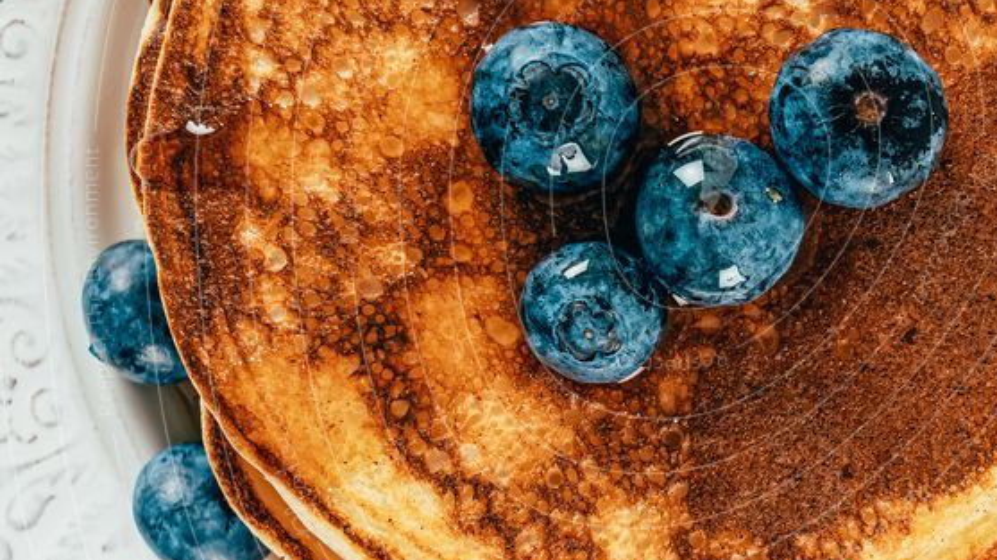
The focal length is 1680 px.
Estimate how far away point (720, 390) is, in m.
0.17
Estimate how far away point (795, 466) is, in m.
0.17
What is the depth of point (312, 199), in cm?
16.9
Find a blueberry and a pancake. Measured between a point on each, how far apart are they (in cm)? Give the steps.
Blueberry: at (858, 118), depth: about 15.1 cm
Pancake: at (700, 13), depth: about 16.8 cm
Difference in the image plane: about 1.8 cm
Depth difference = 16.8 - 15.1 = 1.7 cm
Total distance = sqrt(difference in the image plane^2 + depth difference^2) = sqrt(1.8^2 + 1.7^2) = 2.5 cm
